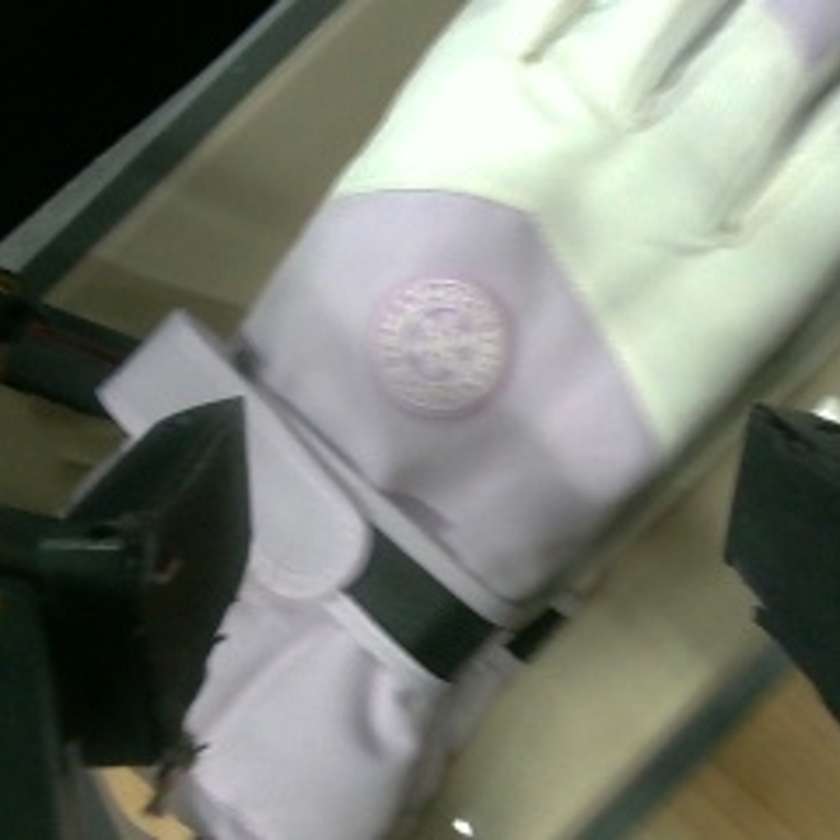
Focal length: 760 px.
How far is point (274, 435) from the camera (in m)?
0.161
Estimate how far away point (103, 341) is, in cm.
18.4
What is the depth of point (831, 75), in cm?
16.4
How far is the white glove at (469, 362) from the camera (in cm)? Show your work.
Real size ~ 9.4 cm
Edge pixels: (305, 230), (629, 491)
Apparent size = sqrt((629 - 305)**2 + (491 - 230)**2) = 416 px
Distance = focal length * real size / apparent size = 760 * 9.4 / 416 = 17.2 cm
